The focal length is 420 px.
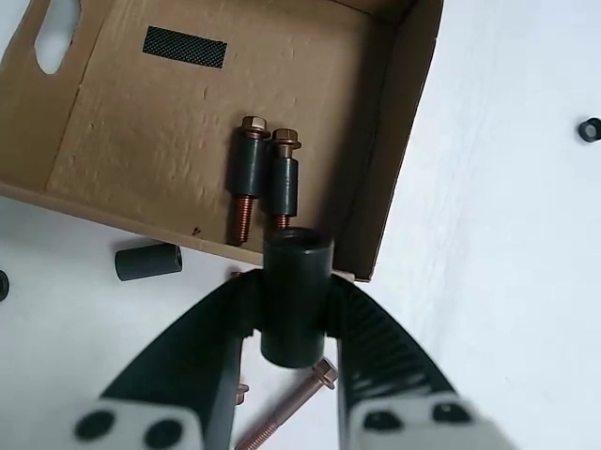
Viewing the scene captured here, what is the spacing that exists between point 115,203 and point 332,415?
18.0cm

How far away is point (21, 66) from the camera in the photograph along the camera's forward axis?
20.4 centimetres

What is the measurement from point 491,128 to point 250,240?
0.574ft

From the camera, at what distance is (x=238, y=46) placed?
0.268m

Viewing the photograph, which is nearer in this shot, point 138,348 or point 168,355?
point 168,355

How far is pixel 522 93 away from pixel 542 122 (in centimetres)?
2.4

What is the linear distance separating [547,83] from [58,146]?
317 mm

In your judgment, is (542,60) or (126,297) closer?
(126,297)

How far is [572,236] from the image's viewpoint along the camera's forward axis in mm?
279

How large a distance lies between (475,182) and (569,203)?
0.215 feet

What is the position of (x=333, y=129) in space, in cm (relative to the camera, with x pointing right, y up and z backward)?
(1.6, 6.0, -26.8)

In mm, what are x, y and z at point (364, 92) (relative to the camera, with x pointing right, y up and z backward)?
(36, 85, -272)

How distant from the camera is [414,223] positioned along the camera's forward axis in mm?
270

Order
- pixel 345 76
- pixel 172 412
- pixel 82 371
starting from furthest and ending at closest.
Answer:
pixel 345 76 > pixel 82 371 > pixel 172 412

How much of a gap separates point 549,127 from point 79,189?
30.3cm

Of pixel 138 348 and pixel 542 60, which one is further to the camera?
pixel 542 60

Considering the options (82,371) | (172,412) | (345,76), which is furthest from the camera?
(345,76)

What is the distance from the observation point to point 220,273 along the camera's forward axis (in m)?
0.254

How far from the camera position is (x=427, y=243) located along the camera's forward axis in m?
0.269

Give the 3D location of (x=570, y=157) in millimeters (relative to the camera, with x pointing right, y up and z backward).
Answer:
(176, 46, -285)

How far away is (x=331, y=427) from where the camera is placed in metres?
0.250

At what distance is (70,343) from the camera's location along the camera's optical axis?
0.242 meters

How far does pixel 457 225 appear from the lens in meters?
0.272
